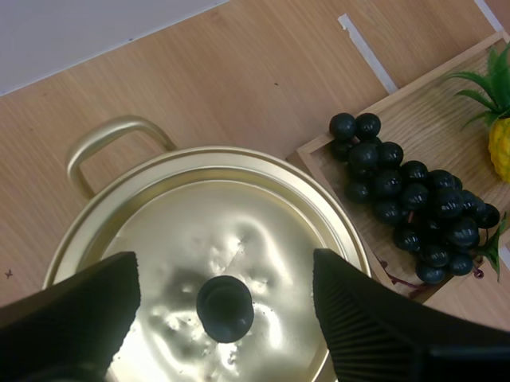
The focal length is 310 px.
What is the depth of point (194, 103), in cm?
25.5
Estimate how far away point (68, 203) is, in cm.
22.2
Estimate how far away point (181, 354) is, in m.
0.15
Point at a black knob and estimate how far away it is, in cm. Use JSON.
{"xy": [225, 307], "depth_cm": 13.6}
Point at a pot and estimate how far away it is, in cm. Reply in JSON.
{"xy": [311, 227], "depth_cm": 18.4}
